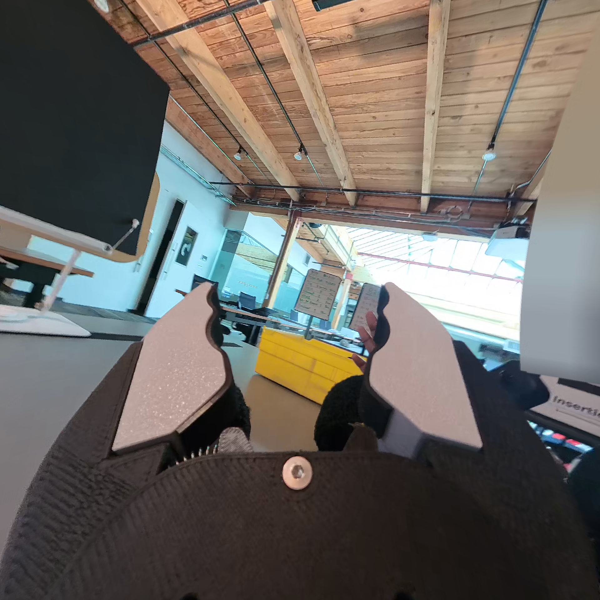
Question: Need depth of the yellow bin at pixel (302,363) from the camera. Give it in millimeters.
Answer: About 511 millimeters from the camera.

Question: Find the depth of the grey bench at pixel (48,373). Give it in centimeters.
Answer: It's 28.5 centimeters away.

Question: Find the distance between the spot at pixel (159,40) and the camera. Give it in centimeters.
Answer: Looks like 298.0 centimeters.

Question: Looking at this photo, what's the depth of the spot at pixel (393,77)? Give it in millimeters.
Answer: Close to 2542 millimeters.

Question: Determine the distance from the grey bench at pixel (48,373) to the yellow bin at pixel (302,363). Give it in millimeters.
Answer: It's about 369 millimeters.

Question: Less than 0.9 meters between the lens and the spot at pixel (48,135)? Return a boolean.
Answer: true

